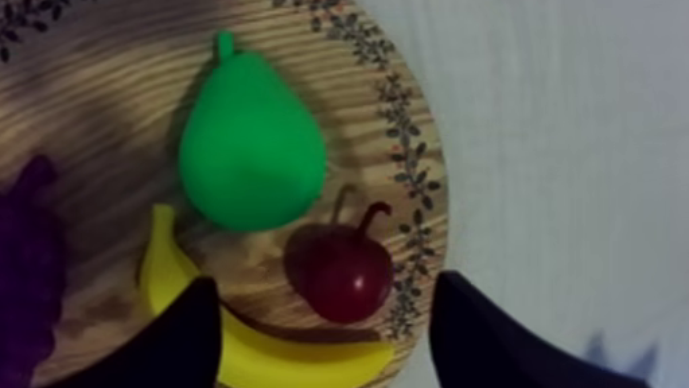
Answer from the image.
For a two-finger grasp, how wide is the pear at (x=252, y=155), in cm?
6.8 centimetres, roughly.
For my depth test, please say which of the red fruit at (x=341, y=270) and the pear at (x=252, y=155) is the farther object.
It's the red fruit.
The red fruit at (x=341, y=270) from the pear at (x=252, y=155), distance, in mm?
Close to 81 millimetres.
